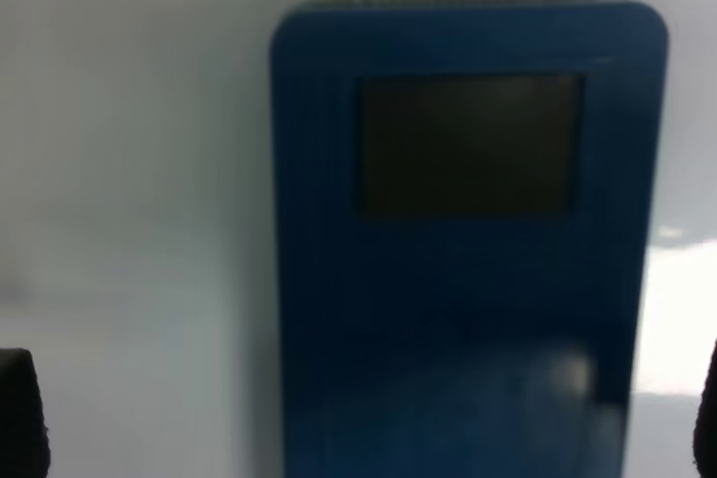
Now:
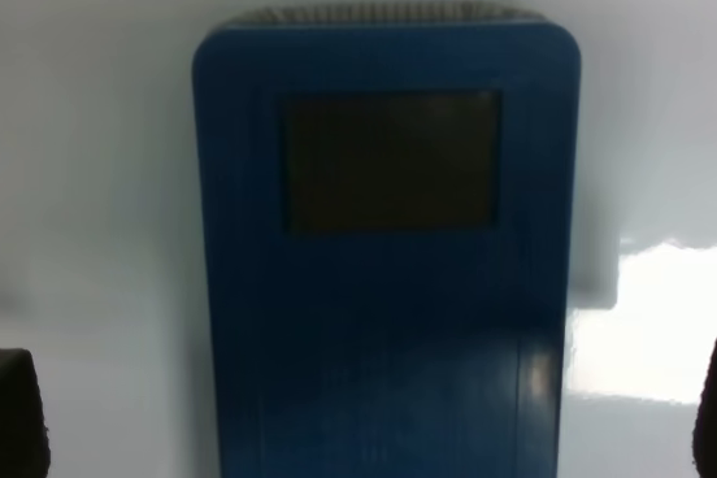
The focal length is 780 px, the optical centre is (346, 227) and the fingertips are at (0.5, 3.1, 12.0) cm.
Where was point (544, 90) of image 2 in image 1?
[630, 72]
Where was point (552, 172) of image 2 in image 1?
[638, 156]
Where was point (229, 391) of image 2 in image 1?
[299, 376]
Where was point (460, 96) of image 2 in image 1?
[540, 80]
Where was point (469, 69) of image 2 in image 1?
[556, 49]
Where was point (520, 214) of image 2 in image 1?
[602, 200]
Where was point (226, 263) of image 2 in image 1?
[299, 247]
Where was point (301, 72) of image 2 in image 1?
[383, 54]
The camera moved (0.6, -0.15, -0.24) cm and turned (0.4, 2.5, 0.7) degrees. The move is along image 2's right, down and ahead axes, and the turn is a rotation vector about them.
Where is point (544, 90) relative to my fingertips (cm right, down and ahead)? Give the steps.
Match in image 1: (630, 72)
Lens distortion: small
Without the rotation = (630, 72) rotated by (-0.4, -2.5, -0.7) degrees = (590, 77)
Parallax in x = 590 - 544 = 46 px
Pixels from centre = 590 - 346 = 244 px
Depth = (focal length * move right - pixels from centre * move ahead) / parallax = (780 * 0.6 - 244 * (-0.24)) / 46 = (468 - (-58.56)) / 46 = 526.56 / 46 = 11.4 cm
Right of the camera = (x - centre x) * depth / focal length = (544 - 346) * 11.4 / 780 = 2.9 cm
Down from the camera = (y - centre y) * depth / focal length = (90 - 227) * 11.4 / 780 = -2.0 cm
Offset = (right, down, depth) - fingertips = (2.9, -2.0, 11.4) - (0.5, 3.1, 12.0) = (2.4, -5.1, -0.6) cm
If I closed now, would that point be between the fingertips? no
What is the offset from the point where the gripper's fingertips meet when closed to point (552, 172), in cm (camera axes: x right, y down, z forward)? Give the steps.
Match in image 1: (638, 156)
Lens distortion: small
Without the rotation = (638, 156) rotated by (-0.4, -2.5, -0.7) degrees = (599, 159)
Parallax in x = 599 - 552 = 47 px
Pixels from centre = 599 - 346 = 253 px
Depth = (focal length * move right - pixels from centre * move ahead) / parallax = (780 * 0.6 - 253 * (-0.24)) / 47 = (468 - (-60.72)) / 47 = 528.72 / 47 = 11.2 cm
Right of the camera = (x - centre x) * depth / focal length = (552 - 346) * 11.2 / 780 = 3.0 cm
Down from the camera = (y - centre y) * depth / focal length = (172 - 227) * 11.2 / 780 = -0.8 cm
Offset = (right, down, depth) - fingertips = (3.0, -0.8, 11.2) - (0.5, 3.1, 12.0) = (2.5, -3.9, -0.8) cm
If I closed now, would that point be between the fingertips? no
